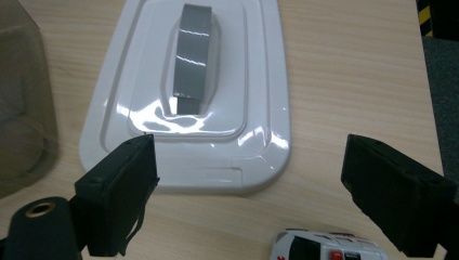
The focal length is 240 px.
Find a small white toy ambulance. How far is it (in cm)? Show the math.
Location: (300, 244)
Endpoints: (274, 244), (376, 244)
Apparent size = 376 - 274 = 102 px
Real size ≈ 5.9 cm
Depth = focal length · real size / apparent size = 240 · 5.9 / 102 = 13.9 cm
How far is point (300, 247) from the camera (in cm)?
13.2
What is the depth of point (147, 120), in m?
0.195
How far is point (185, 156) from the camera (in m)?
0.183
